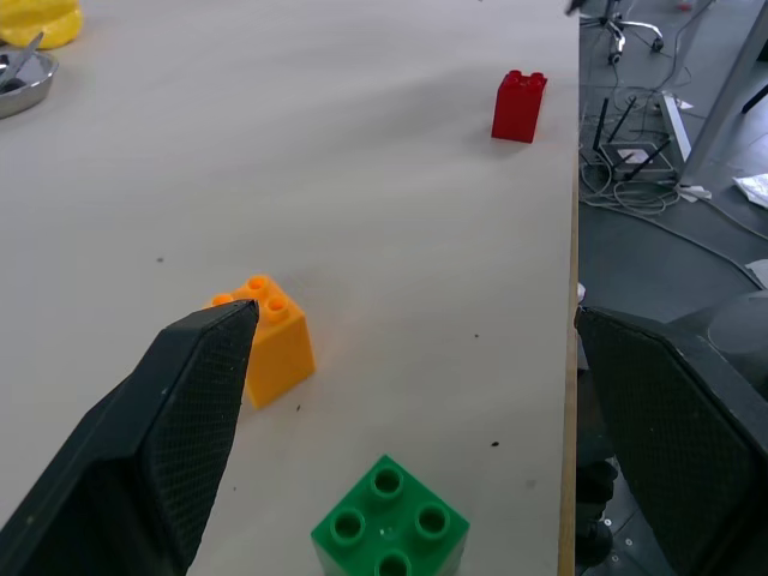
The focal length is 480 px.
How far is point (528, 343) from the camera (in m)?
0.209
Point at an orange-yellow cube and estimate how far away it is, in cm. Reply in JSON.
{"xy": [281, 360], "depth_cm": 18.7}
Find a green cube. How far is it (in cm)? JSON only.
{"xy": [390, 528], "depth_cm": 12.3}
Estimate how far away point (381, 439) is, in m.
0.178
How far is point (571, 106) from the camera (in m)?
0.373
